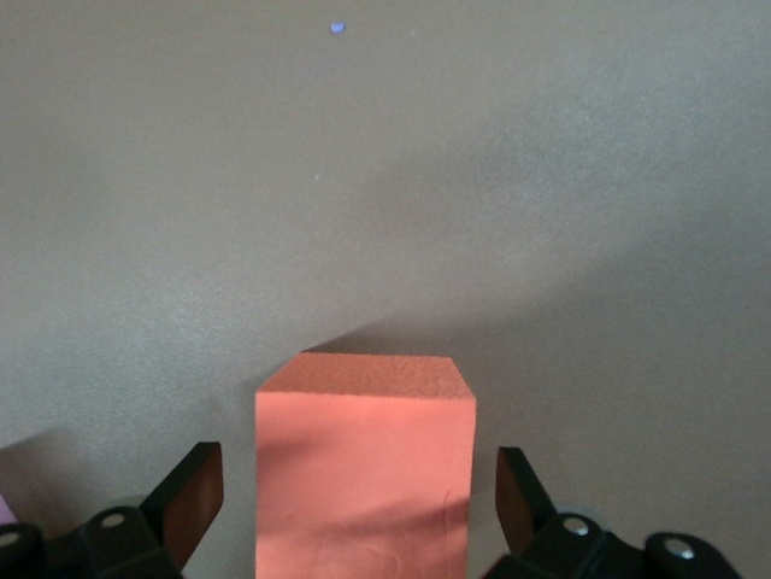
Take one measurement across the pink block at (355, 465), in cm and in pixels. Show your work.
Actual size: about 5.8 cm
Edges: (258, 465), (470, 465)
Size in the image = 470 - 258 = 212 px
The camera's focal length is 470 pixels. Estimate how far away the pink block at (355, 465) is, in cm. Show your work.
Distance = focal length * actual size / size in the image = 470 * 5.8 / 212 = 12.9 cm
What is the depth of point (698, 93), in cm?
17.6
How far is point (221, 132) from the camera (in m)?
0.179
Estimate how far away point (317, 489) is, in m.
0.127
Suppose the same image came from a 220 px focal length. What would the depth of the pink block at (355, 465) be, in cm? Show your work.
Distance = focal length * actual size / size in the image = 220 * 5.8 / 212 = 6.0 cm
